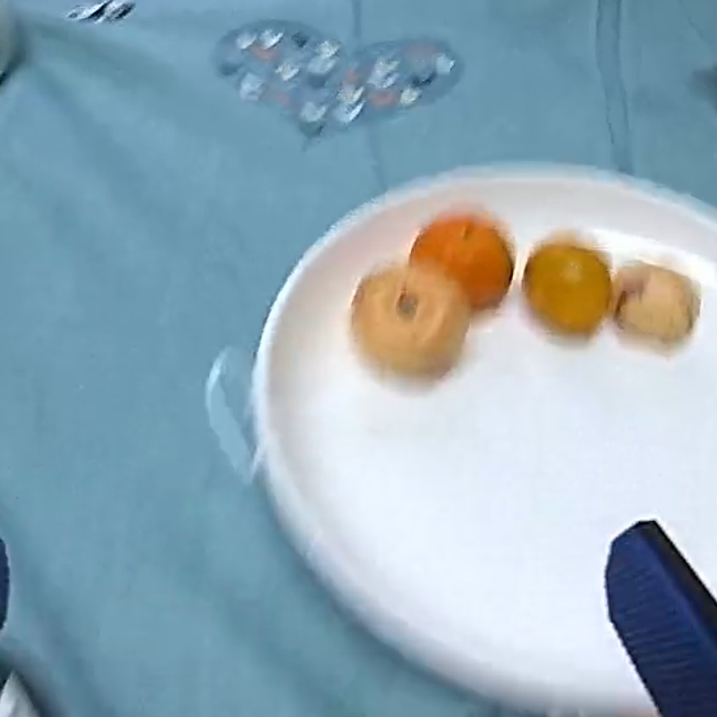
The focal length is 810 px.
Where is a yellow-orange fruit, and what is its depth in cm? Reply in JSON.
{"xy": [569, 285], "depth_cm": 31.8}
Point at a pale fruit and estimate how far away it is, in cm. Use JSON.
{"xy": [654, 302], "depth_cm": 31.3}
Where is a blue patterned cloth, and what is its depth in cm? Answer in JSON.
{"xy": [43, 312], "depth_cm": 35.4}
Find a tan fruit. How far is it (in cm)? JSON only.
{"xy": [410, 322], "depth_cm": 30.3}
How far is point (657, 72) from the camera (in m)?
0.515
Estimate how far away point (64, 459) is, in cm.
29.6
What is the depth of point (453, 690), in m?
0.232
